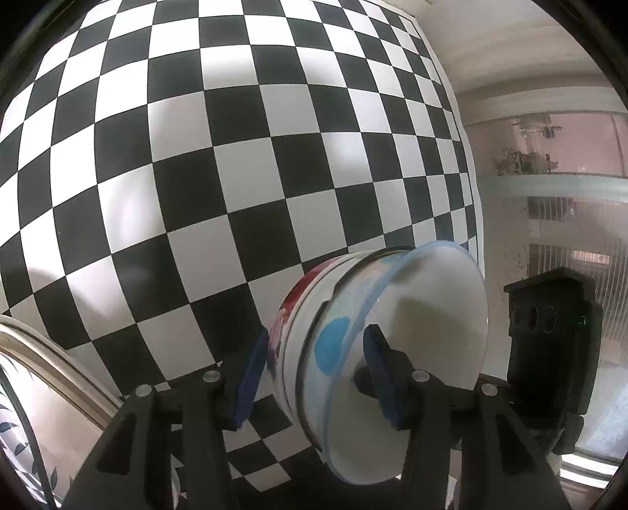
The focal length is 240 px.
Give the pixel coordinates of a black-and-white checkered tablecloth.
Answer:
(219,164)

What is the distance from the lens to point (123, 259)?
10.8 centimetres

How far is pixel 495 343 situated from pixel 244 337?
1.860 ft

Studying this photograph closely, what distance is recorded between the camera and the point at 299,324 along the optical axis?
0.090 meters

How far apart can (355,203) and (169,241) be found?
0.441 ft

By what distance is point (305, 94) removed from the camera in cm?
14.9

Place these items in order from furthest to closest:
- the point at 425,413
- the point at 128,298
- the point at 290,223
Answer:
the point at 290,223 → the point at 128,298 → the point at 425,413

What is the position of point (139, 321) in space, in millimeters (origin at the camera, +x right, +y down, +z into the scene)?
(-107, 34, 115)

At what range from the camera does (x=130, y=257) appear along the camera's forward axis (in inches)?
4.33

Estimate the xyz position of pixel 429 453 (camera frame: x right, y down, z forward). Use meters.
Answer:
(0.028, 0.046, 0.040)

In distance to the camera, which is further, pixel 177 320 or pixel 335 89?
pixel 335 89

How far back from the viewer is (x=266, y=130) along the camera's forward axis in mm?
140

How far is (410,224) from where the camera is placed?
0.698 feet

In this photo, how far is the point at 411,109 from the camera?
8.01 inches

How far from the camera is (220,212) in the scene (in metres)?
0.134

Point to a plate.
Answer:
(51, 388)

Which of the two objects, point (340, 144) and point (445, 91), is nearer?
point (340, 144)

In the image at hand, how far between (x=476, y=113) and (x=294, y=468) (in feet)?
1.896

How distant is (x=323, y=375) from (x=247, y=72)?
188 mm
